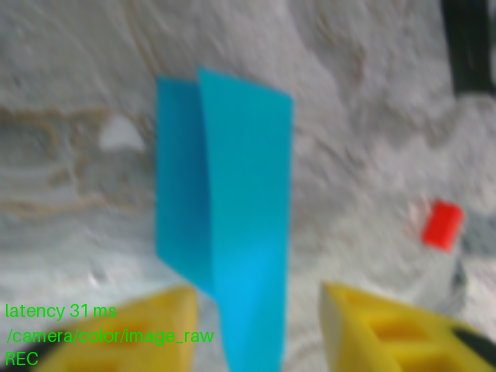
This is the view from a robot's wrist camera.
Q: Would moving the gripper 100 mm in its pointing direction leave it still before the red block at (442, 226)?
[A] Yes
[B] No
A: A
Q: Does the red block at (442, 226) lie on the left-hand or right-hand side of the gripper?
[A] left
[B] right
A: B
